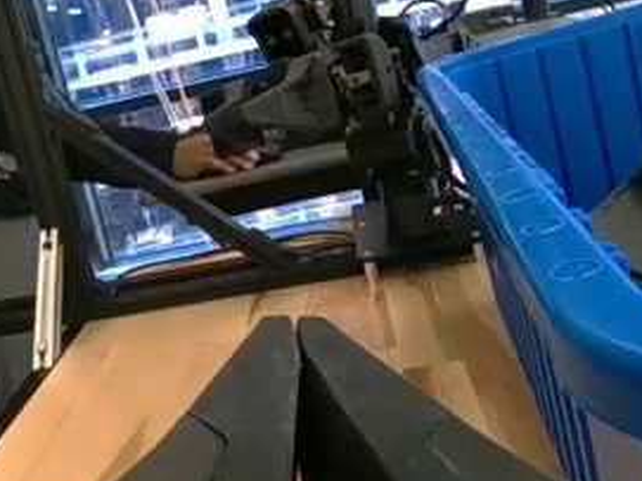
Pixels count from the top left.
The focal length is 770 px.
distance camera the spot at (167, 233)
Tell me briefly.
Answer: Close to 903 mm.
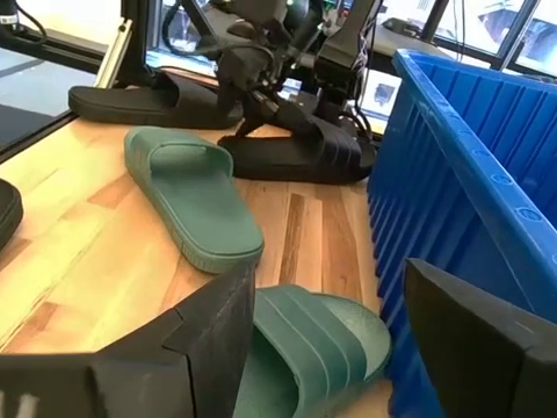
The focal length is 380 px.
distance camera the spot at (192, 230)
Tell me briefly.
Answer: Close to 368 mm.
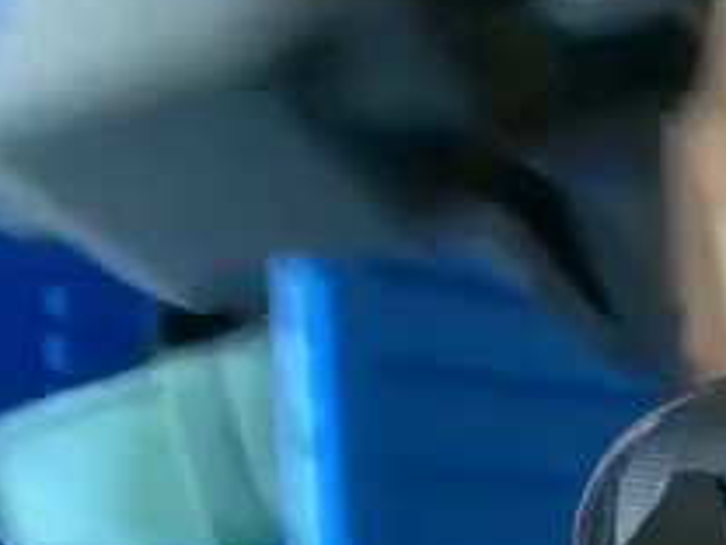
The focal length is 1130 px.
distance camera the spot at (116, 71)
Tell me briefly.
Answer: Close to 171 mm.
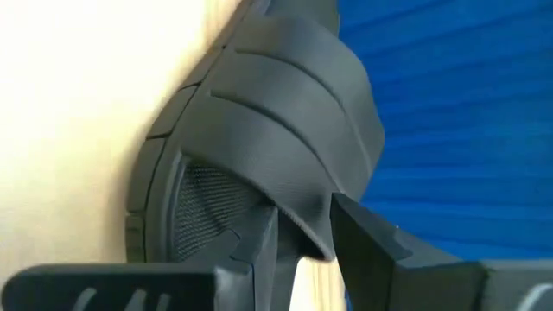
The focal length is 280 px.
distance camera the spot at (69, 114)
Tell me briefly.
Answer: Close to 93 mm.
